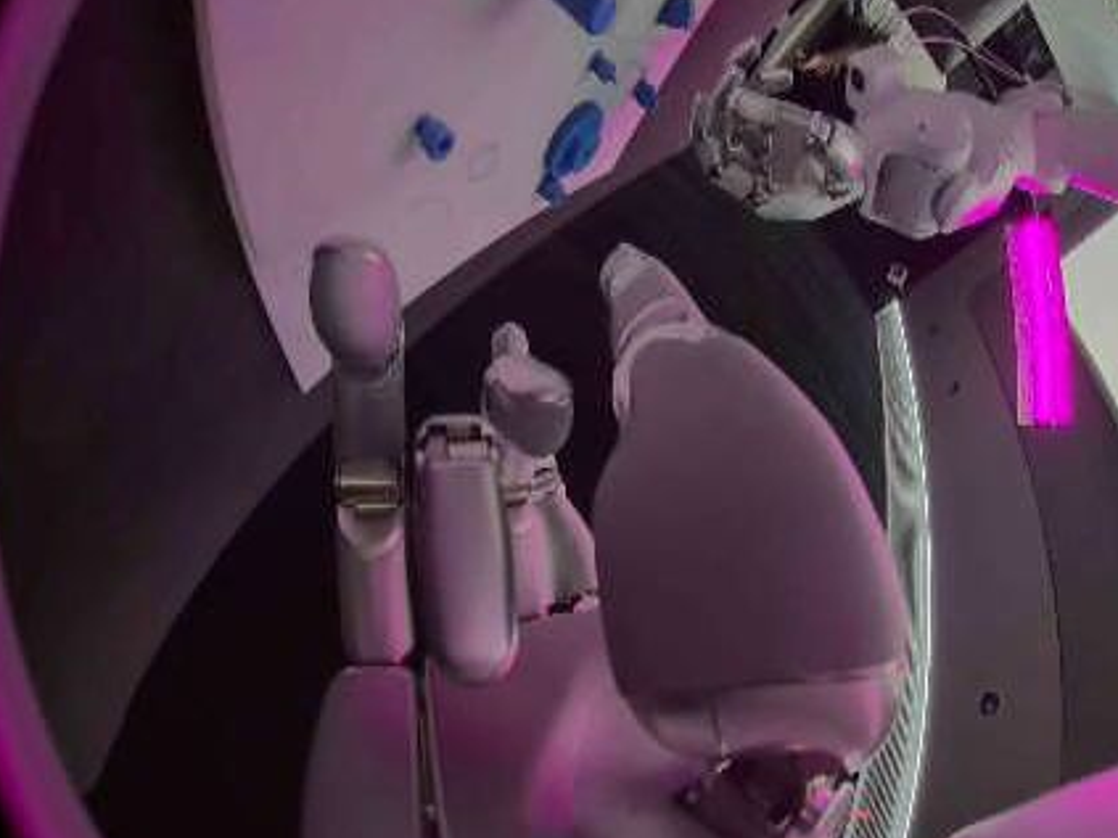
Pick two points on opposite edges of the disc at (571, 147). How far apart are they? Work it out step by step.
Physical size: about 5.2 cm
Edges: (559, 172), (594, 104)
Size in pixels = sqrt((594 - 559)^2 + (172 - 104)^2) = 76 px
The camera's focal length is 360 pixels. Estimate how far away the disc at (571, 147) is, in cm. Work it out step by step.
Distance = focal length * physical size / size in pixels = 360 * 5.2 / 76 = 24.6 cm
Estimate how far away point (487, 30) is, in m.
0.110
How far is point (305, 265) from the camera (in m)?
0.119
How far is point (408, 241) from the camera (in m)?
0.180
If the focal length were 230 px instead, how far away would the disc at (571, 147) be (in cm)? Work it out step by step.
Distance = focal length * physical size / size in pixels = 230 * 5.2 / 76 = 15.7 cm
